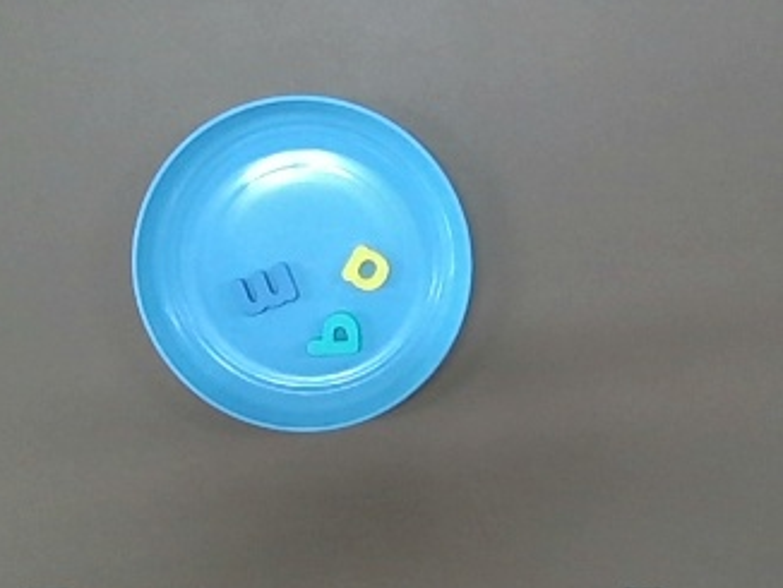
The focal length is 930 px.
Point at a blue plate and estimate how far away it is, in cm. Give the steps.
Location: (301, 238)
Endpoints: (135, 264), (471, 264)
Apparent span = 471 − 135 = 336 px
Physical span ≈ 19.6 cm
Depth = focal length × physical span / apparent span = 930 × 19.6 / 336 = 54.2 cm
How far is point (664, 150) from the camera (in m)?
0.563
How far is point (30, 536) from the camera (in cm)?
58.2
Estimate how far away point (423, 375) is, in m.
0.549
